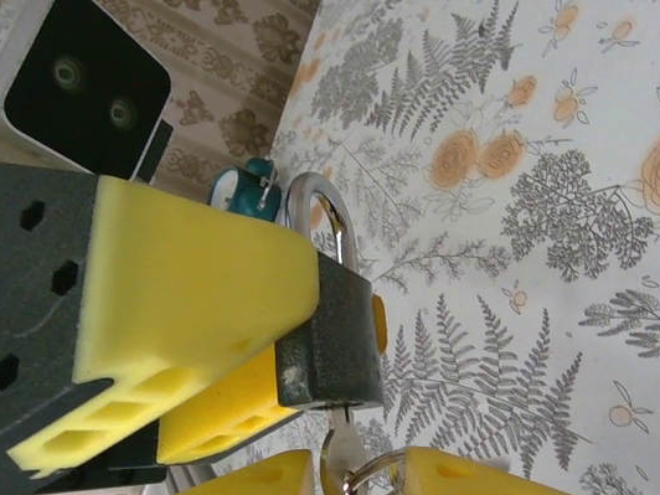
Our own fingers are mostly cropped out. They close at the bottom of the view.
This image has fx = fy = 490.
Can you tell me the distance from the gripper's fingers to the key @ (x=340, y=455) (inches)?
=> 0.2
